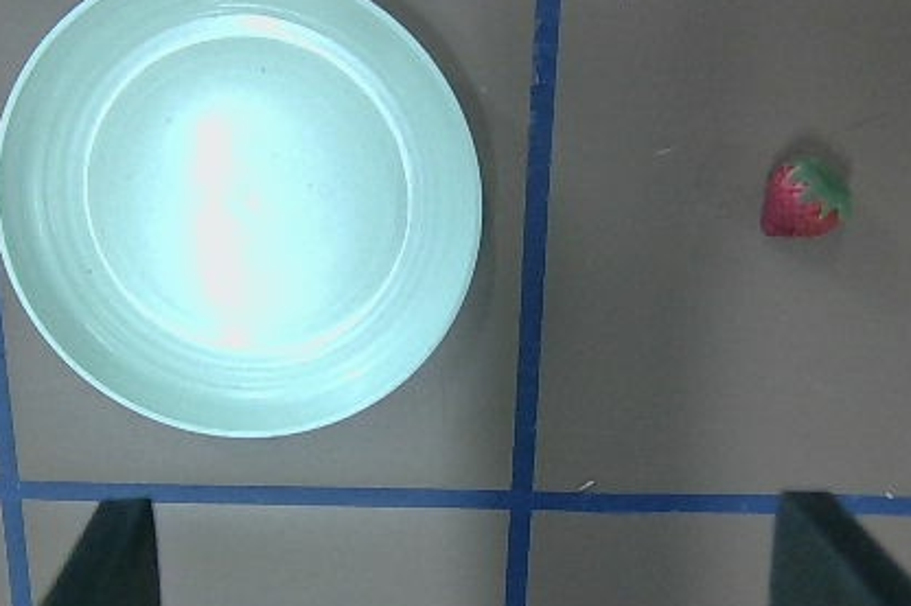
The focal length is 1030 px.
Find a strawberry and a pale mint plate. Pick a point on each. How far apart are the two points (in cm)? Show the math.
Strawberry: at (806, 195), depth ≈ 39.7 cm
Pale mint plate: at (237, 171), depth ≈ 42.5 cm
Offset across the image ≈ 22.5 cm
Depth offset = 42.5 - 39.7 = 2.8 cm
Distance = sqrt(offset across the image^2 + depth offset^2) = sqrt(22.5^2 + 2.8^2) = 22.7 cm
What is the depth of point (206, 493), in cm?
47.5
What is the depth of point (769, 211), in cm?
41.5
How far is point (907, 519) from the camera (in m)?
0.47
